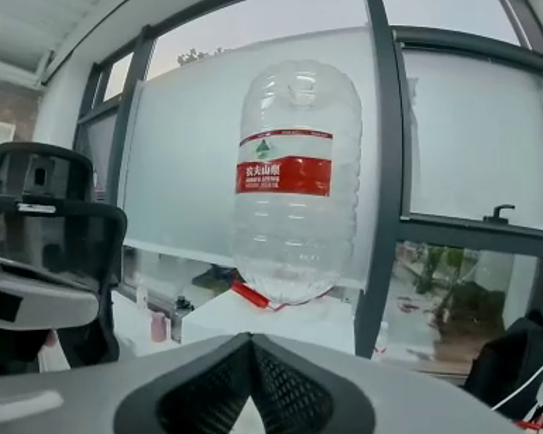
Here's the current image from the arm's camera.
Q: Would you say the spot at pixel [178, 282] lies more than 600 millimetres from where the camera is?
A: yes
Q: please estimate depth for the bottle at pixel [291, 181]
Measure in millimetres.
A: ~313 millimetres
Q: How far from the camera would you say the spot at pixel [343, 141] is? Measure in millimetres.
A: ~332 millimetres
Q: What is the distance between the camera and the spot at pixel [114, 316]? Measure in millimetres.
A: ~981 millimetres
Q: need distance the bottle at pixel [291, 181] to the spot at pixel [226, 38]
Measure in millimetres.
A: ~1335 millimetres
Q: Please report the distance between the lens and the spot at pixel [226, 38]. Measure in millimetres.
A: ~1090 millimetres
